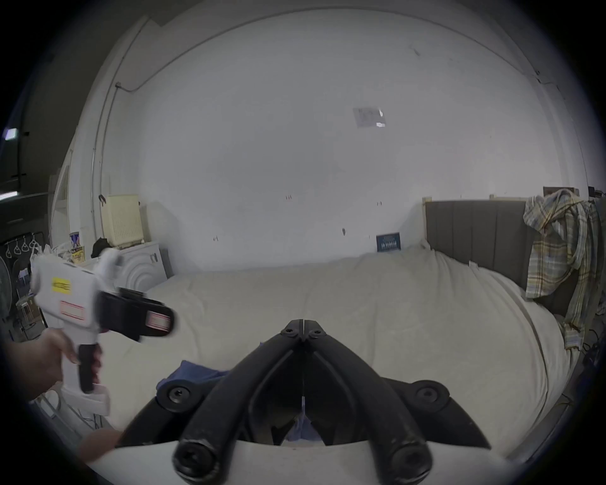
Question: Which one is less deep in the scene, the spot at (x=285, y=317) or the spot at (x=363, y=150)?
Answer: the spot at (x=285, y=317)

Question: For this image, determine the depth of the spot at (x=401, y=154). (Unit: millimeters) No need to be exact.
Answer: ~1044 millimeters

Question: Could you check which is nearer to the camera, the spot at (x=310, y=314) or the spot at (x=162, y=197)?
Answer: the spot at (x=310, y=314)

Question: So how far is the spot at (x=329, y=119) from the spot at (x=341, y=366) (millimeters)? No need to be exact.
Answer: ~1372 millimeters

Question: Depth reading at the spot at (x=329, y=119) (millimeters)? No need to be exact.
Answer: ~1065 millimeters

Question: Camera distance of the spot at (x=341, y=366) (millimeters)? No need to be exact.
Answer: ~62 millimeters

